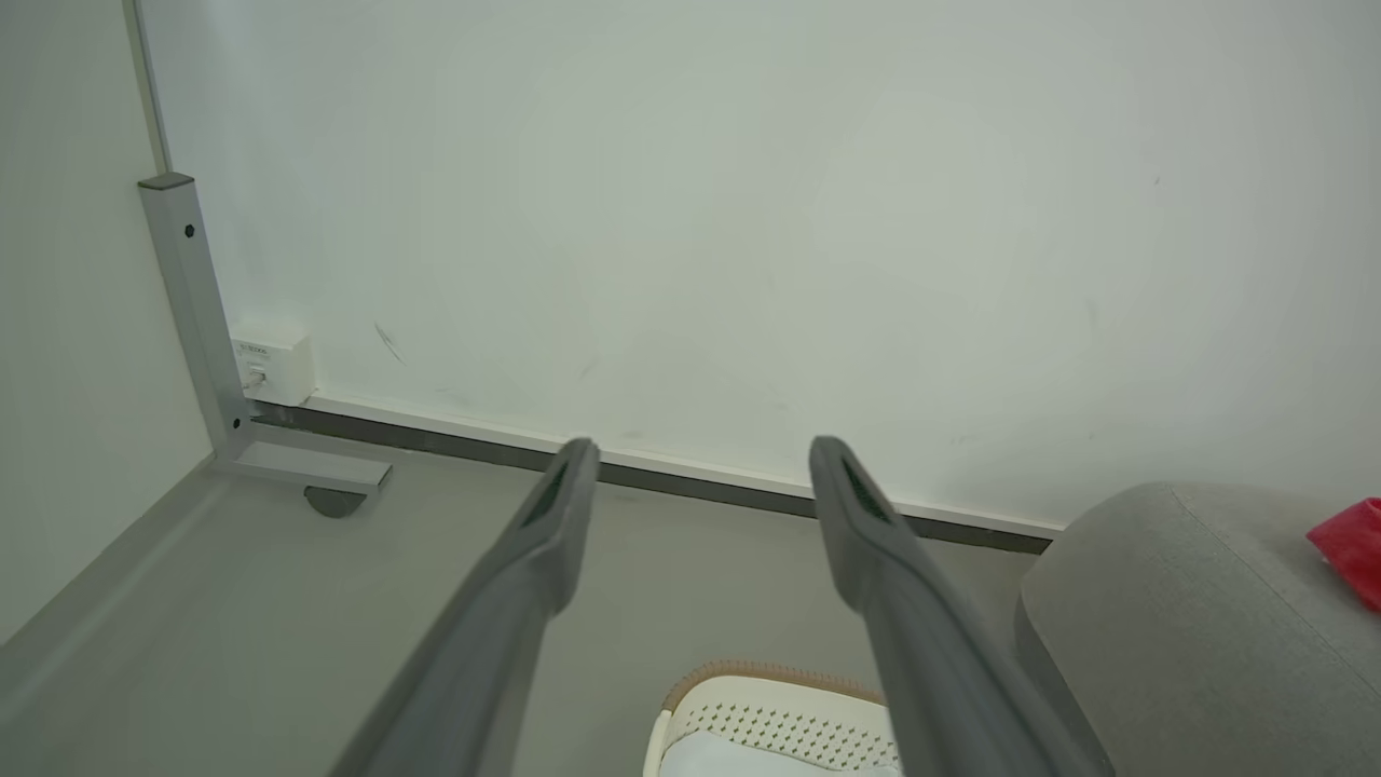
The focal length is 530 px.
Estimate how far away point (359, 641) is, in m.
0.541
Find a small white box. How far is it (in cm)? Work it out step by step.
Position in the image: (271, 366)
Edge pixels: (270, 324), (278, 404)
Apparent size = √((278 - 270)² + (404 - 324)²) = 80 px
Physical size ≈ 10.5 cm
Distance from the camera = focal length × physical size / apparent size = 530 × 10.5 / 80 = 69.6 cm
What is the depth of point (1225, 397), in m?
0.755
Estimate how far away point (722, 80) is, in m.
0.539
